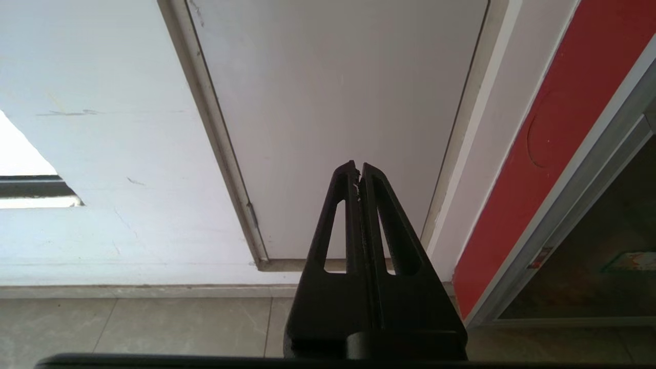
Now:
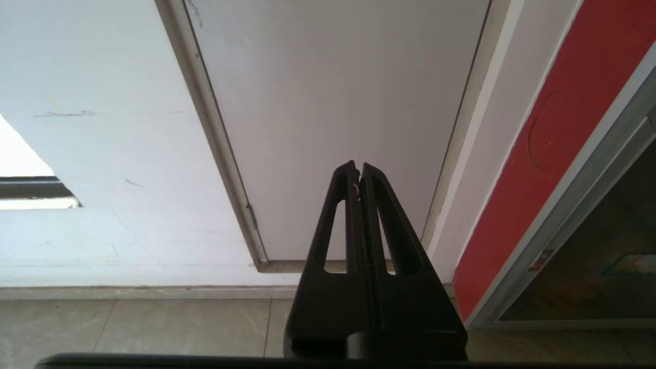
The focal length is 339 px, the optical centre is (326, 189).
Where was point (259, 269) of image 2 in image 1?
[260, 268]
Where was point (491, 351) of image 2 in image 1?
[491, 350]
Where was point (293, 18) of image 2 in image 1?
[294, 17]
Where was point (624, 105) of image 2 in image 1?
[622, 102]
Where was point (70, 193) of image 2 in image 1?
[72, 192]
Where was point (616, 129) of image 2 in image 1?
[614, 127]
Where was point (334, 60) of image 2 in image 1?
[334, 58]
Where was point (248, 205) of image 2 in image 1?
[248, 203]
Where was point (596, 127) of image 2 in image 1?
[594, 125]
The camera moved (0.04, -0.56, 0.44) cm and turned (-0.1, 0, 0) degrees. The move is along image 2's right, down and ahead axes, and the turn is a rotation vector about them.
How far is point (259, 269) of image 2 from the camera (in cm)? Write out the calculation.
Match in image 1: (260, 268)
Lens distortion: small
With the camera's turn undone = (260, 268) rotated by (0.1, 0, 0) degrees = (260, 267)
Shift in y = 267 − 269 = -2 px, too small to triangulate
Depth by eye ≈ 112.1 cm
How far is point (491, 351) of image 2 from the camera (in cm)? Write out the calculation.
Match in image 1: (491, 350)
Lens distortion: small
With the camera's turn undone = (491, 350) rotated by (0.1, 0, 0) degrees = (491, 349)
Shift in y = 349 − 351 = -2 px, too small to triangulate
Depth by eye ≈ 108.6 cm
